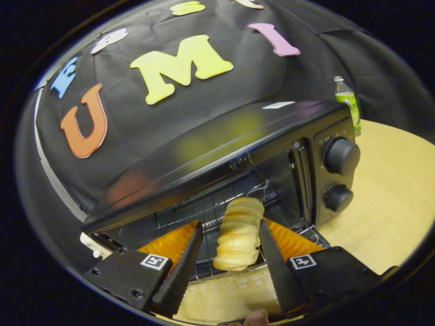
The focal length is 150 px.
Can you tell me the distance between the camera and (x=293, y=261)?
5.6 cm

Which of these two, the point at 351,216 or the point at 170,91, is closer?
the point at 351,216

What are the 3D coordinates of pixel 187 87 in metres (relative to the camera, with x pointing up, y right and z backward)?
(0.301, -0.109, -0.445)

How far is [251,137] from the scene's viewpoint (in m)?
0.099

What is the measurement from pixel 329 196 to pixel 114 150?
62.9cm

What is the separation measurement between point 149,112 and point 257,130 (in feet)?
1.556

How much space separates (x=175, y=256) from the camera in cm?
7.7

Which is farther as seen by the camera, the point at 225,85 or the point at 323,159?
the point at 225,85

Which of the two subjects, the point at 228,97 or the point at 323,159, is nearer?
the point at 323,159

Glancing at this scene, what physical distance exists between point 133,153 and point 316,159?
542 millimetres

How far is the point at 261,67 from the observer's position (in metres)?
0.433

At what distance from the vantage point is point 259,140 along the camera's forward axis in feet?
0.288

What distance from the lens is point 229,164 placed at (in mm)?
88

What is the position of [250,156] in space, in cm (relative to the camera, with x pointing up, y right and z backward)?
(0.5, 1.9, -8.8)

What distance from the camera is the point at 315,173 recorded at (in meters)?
0.103

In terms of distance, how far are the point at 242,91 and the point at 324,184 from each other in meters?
0.463

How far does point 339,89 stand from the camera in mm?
242
